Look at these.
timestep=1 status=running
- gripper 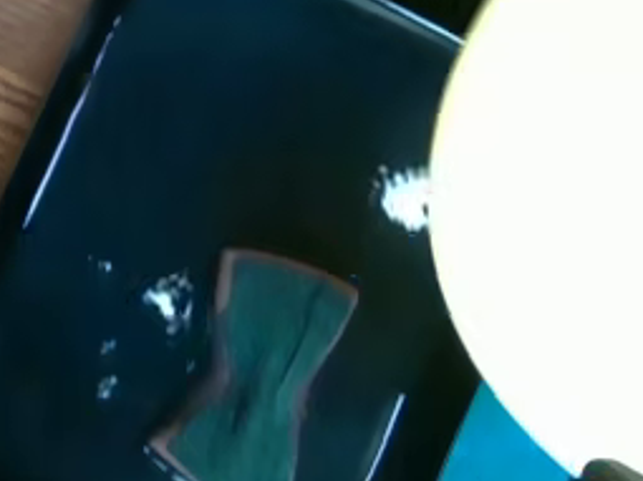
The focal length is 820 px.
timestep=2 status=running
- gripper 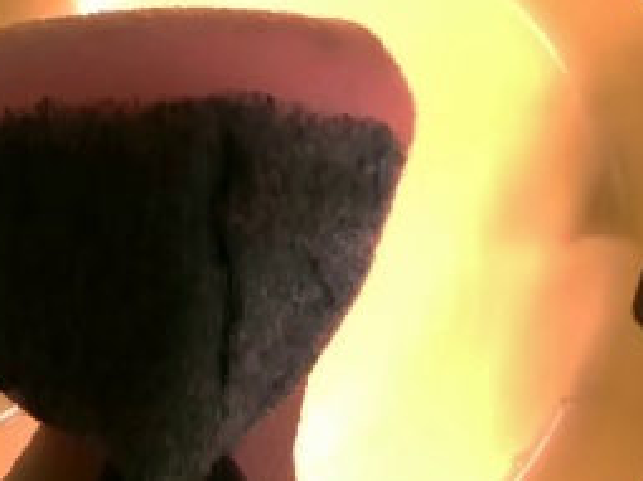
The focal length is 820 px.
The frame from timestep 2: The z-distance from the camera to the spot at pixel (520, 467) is 212 millimetres.
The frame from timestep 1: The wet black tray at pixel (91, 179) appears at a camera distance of 312 millimetres.
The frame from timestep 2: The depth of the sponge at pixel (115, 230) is 70 millimetres.
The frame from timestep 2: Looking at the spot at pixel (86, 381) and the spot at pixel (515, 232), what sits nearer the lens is the spot at pixel (86, 381).
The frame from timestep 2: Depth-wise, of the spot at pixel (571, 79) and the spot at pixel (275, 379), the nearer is the spot at pixel (275, 379).
